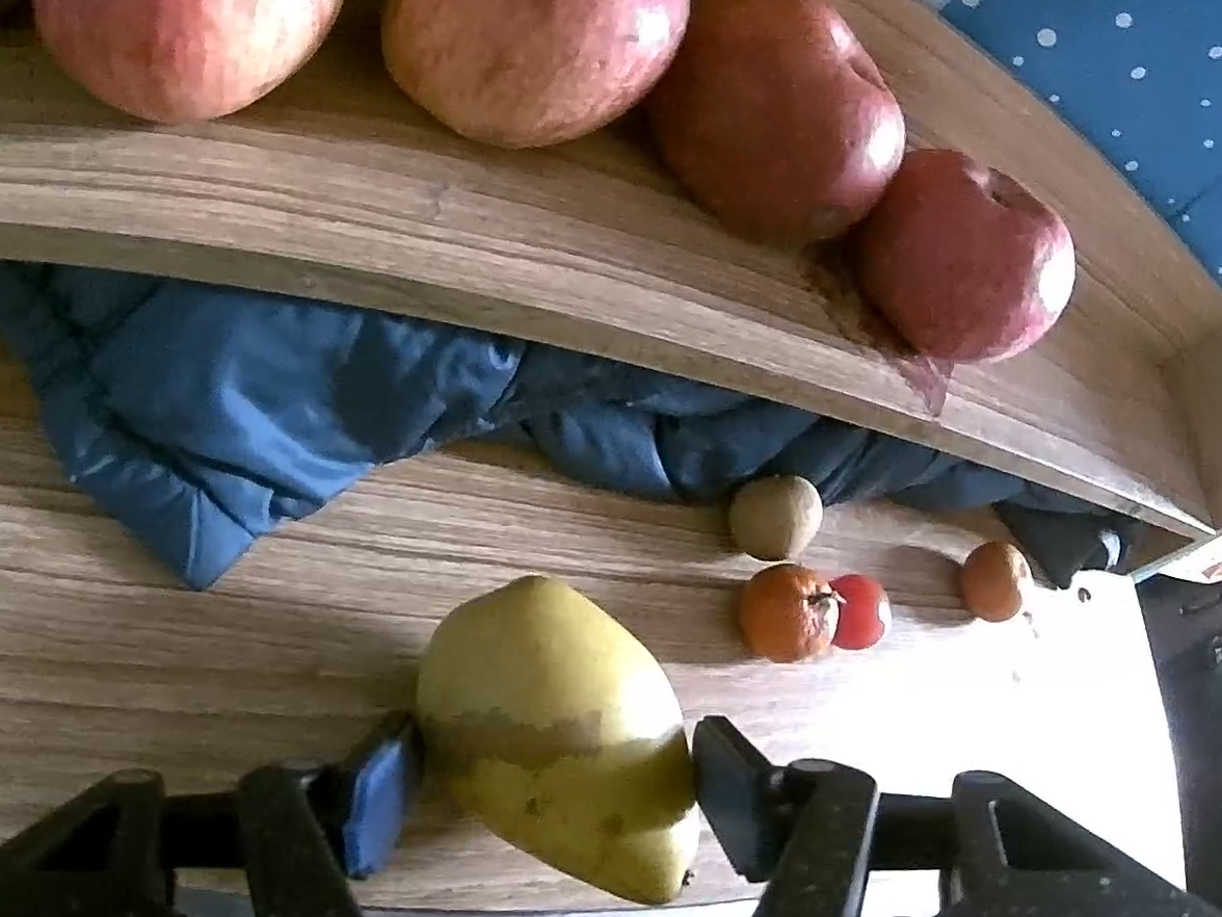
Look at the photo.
(1) Moving the pear @ (553, 726) toward the red tomato @ (865, 613): is that a move to the left or to the right in this view?
Solution: right
(2) Would a finger opening of 2 cm be wide enough for the pear @ (553, 726)?
Solution: No
(3) Destination is the red tomato @ (865, 613). Moving the pear @ (553, 726) there: closer to the camera or farther from the camera?
Solution: farther
